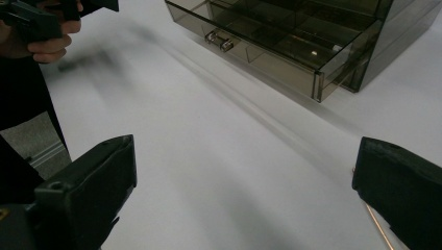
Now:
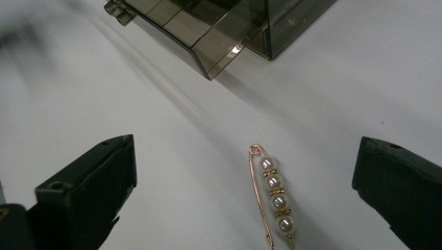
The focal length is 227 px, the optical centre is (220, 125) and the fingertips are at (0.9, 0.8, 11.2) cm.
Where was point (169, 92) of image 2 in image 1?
[255, 115]
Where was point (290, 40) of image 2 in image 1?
[371, 77]
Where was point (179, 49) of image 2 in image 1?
[294, 72]
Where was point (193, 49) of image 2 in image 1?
[320, 71]
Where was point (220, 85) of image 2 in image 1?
[309, 112]
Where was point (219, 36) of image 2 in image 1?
[333, 66]
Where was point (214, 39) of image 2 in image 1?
[331, 67]
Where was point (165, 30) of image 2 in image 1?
[285, 55]
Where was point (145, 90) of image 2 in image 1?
[230, 111]
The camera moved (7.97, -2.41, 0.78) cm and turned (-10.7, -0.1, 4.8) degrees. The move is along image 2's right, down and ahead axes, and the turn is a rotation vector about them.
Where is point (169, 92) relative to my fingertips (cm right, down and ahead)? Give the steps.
In image 1: (255, 115)
Lens distortion: small
Corrected for the turn = (255, 115) rotated by (10.7, 0.1, -4.8) degrees = (254, 69)
Parallax in x = 254 - 169 = 85 px
Pixels from centre = 254 - 220 = 34 px
Depth = (focal length * move right - pixels from centre * move ahead) / parallax = (227 * 7.97 - 34 * 0.78) / 85 = (1809.19 - 26.52) / 85 = 1782.67 / 85 = 21.0 cm
Right of the camera = (x - centre x) * depth / focal length = (169 - 220) * 21.0 / 227 = -4.7 cm
Down from the camera = (y - centre y) * depth / focal length = (92 - 125) * 21.0 / 227 = -3.1 cm
Offset = (right, down, depth) - fingertips = (-4.7, -3.1, 21.0) - (0.9, 0.8, 11.2) = (-5.6, -3.9, 9.8) cm
Between the fingers? no
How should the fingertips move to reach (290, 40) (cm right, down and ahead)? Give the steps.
In image 1: (371, 77)
Lens distortion: small
Corrected for the turn = (371, 77) rotated by (10.7, 0.1, -4.8) degrees = (375, 17)
Parallax in x = 375 - 290 = 85 px
Pixels from centre = 375 - 220 = 155 px
Depth = (focal length * move right - pixels from centre * move ahead) / parallax = (227 * 7.97 - 155 * 0.78) / 85 = (1809.19 - 120.9) / 85 = 1688.29 / 85 = 19.9 cm
Right of the camera ~ 6.2 cm
Down from the camera ~ -7.6 cm
Offset = (right, down, depth) - fingertips = (6.2, -7.6, 19.9) - (0.9, 0.8, 11.2) = (5.3, -8.4, 8.7) cm
Between the fingers? no
